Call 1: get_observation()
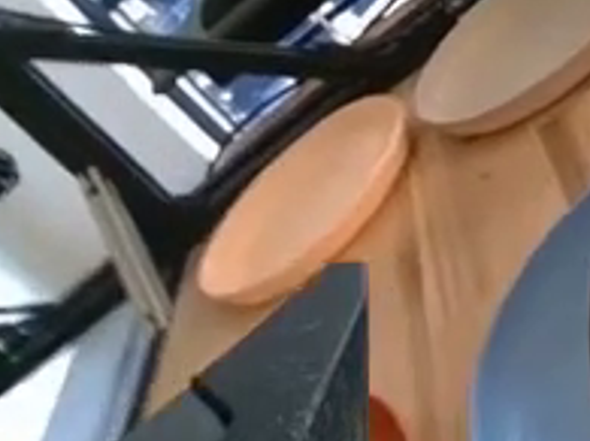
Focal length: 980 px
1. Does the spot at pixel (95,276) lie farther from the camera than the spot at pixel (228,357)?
yes
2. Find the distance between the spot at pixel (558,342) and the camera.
14.6 in
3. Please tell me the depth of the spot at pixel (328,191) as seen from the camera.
27.9 in
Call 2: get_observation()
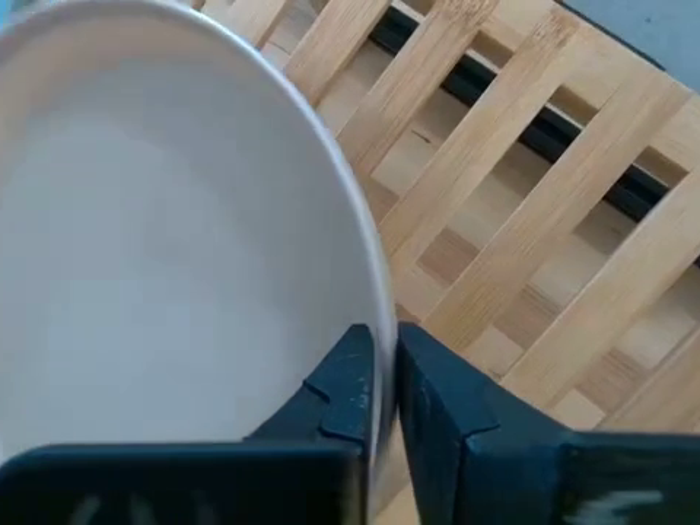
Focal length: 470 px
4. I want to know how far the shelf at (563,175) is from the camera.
5.0 in
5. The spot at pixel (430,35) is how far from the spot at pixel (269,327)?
3.7 in
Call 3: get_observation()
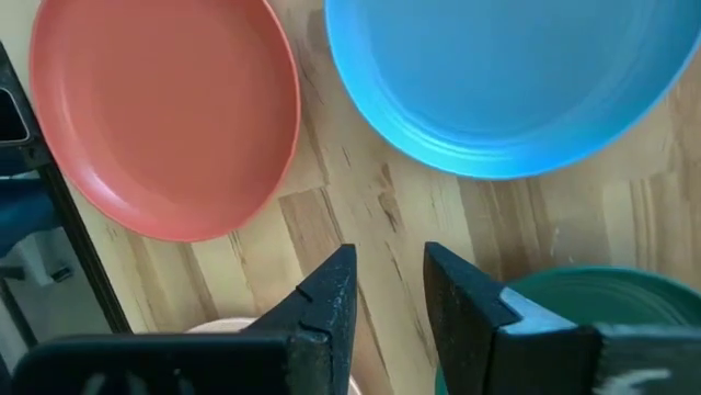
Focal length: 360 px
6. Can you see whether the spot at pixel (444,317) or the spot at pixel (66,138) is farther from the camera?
the spot at pixel (66,138)
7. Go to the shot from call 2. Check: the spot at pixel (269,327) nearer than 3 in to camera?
no
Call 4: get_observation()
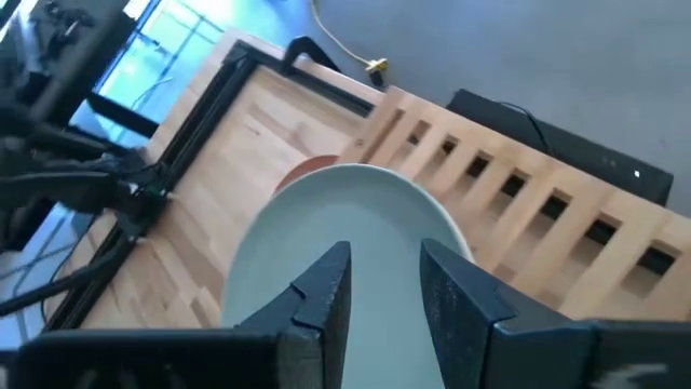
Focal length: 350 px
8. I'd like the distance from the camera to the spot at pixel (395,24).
68.4 in
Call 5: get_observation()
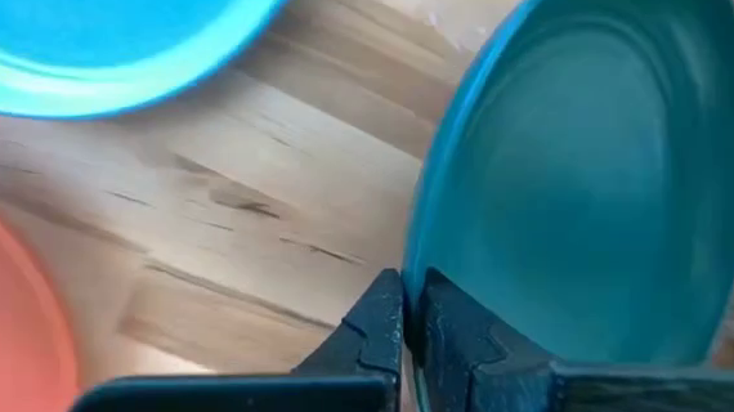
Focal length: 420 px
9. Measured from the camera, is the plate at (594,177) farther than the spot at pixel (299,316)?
no
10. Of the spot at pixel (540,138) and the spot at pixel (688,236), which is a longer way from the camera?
the spot at pixel (688,236)
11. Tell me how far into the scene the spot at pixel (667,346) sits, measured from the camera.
6.6 in
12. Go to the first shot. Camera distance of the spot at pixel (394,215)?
23.6 in
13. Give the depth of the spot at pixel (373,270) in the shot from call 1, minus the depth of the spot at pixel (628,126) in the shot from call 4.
-20.9 in
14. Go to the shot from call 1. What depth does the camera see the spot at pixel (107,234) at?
31.8 in
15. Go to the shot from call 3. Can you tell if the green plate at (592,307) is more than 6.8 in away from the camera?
yes
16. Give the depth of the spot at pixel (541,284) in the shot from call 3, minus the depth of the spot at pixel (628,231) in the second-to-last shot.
2.1 in
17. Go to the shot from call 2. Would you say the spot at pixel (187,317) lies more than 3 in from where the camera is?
yes
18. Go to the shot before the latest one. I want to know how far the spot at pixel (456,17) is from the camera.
61.6 in
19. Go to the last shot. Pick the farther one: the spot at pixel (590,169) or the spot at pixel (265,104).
the spot at pixel (265,104)
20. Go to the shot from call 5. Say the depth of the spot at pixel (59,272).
7.4 in
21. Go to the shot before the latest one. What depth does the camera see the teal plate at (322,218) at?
10.4 in
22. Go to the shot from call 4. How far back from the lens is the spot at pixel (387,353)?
8.5 in
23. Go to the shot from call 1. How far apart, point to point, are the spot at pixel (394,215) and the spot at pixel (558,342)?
9.4 in
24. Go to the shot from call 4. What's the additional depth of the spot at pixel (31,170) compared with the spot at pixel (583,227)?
12.9 in
